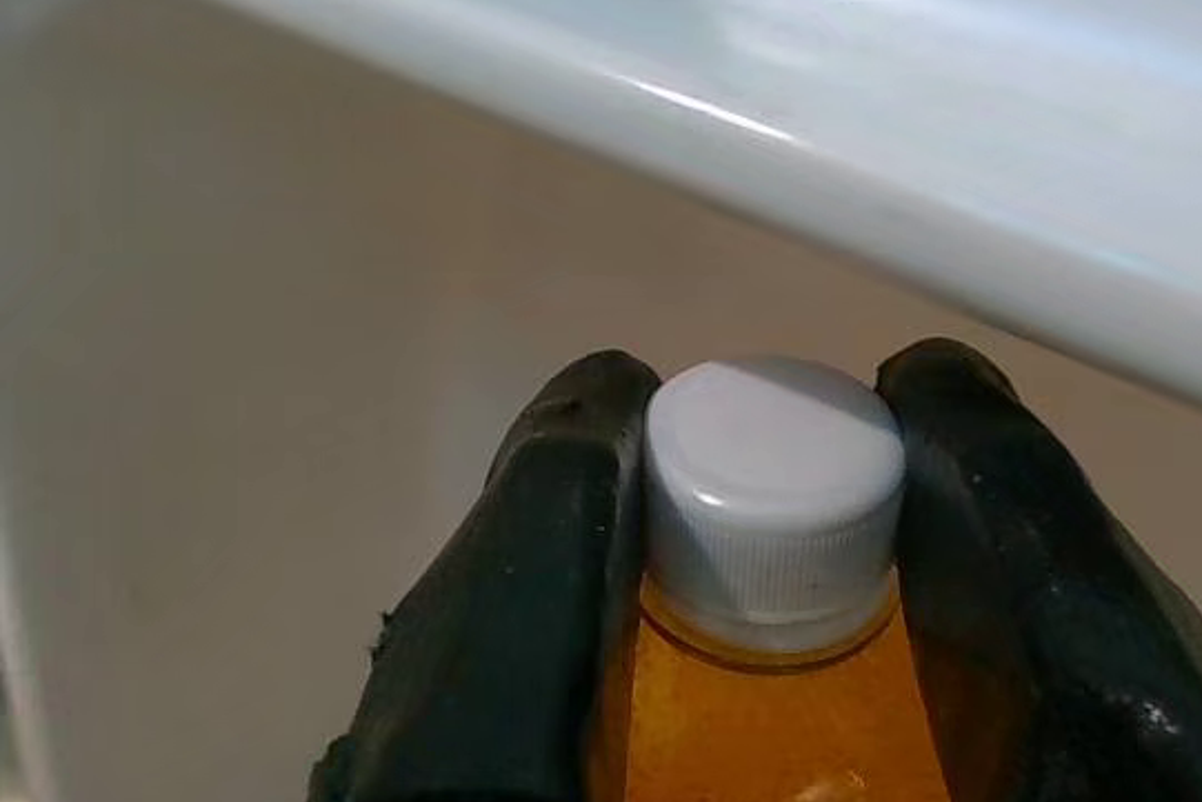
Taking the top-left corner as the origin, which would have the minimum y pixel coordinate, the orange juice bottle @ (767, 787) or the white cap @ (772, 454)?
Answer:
The white cap
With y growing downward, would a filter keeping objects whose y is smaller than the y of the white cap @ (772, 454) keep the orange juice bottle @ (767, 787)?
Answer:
No
